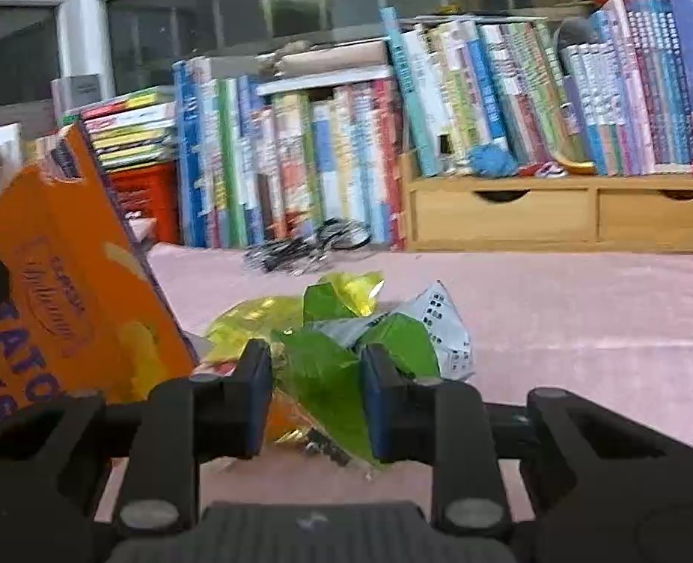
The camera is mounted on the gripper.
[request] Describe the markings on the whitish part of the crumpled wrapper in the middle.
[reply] Small dark printed marks
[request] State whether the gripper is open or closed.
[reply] The gripper is open, with a gap between its two fingers.
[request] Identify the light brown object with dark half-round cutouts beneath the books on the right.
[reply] It is a wooden unit with drawers.
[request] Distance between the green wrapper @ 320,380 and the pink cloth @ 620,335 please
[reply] 38.1 cm.
